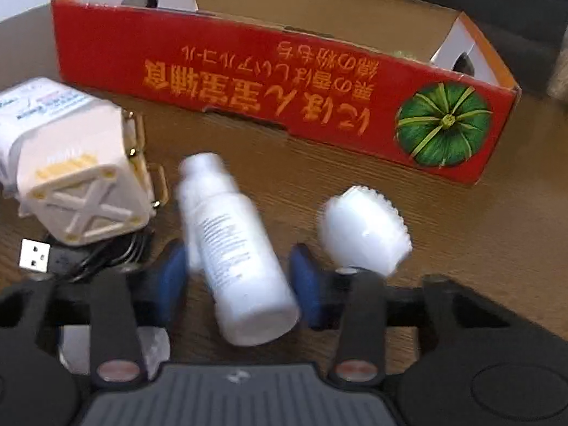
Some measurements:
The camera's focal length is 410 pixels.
In reality, the white bottle at <255, 302> is 2.5 cm wide.
